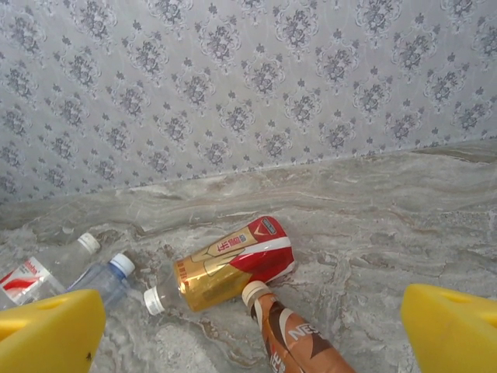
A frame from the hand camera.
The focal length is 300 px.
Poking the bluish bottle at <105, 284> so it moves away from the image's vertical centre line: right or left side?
Right

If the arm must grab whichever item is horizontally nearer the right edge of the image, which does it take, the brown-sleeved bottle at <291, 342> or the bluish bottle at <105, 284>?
The brown-sleeved bottle

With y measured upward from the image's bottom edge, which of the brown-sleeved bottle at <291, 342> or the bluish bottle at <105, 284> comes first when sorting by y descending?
The bluish bottle

